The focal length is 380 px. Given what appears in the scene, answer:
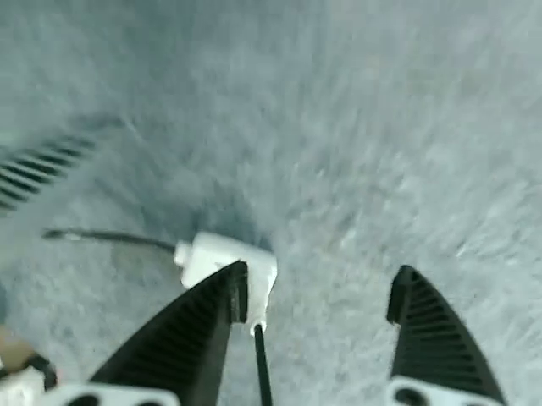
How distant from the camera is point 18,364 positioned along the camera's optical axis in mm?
247

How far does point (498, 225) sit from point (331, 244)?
9.7 centimetres

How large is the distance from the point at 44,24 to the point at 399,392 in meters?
0.228

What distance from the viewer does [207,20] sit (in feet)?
0.635

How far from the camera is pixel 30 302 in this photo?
239 millimetres

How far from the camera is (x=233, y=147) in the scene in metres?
0.212

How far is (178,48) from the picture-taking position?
19.8 cm

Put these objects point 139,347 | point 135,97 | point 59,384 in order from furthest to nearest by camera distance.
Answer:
point 59,384
point 135,97
point 139,347

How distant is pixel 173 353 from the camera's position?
8.7 cm

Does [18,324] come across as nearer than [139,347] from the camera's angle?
No

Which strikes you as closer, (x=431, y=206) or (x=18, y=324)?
(x=431, y=206)

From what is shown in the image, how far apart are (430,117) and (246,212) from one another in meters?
0.115

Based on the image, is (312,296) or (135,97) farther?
(312,296)

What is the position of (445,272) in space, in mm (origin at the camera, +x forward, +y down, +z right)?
(231, 42, 99)

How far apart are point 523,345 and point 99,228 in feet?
0.898

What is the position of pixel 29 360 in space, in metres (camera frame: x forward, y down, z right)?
(0.247, 0.102, -0.164)

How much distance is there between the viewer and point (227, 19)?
19.3cm

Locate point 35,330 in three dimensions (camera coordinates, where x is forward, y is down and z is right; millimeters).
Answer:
(243, 81, -156)

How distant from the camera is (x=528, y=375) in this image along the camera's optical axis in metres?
0.250

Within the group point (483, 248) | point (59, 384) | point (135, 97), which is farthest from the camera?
point (59, 384)

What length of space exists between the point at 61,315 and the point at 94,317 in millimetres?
21

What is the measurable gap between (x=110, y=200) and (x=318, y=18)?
15.1cm

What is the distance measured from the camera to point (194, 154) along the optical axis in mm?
213
